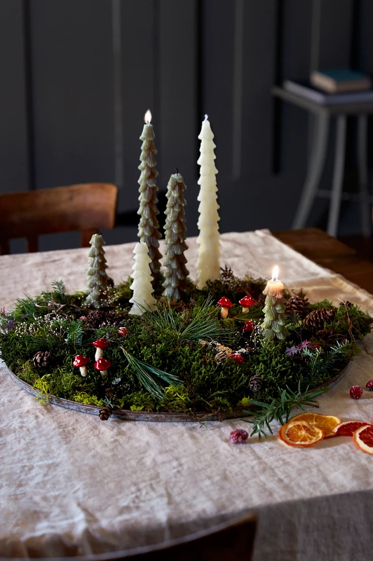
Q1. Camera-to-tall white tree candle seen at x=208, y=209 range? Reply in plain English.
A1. It's 156 centimetres away.

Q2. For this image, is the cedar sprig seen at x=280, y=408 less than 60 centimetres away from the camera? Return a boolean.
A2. False

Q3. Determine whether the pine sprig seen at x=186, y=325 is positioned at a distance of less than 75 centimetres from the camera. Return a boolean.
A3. False

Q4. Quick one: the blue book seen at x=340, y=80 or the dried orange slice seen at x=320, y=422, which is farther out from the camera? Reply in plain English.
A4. It's the blue book.

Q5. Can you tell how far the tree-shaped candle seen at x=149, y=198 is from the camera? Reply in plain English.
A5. Estimated at 152 centimetres.

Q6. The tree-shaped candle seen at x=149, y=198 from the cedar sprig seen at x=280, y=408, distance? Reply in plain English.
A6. Roughly 39 centimetres in a straight line.

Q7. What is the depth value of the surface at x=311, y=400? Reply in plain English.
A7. About 135 centimetres from the camera.

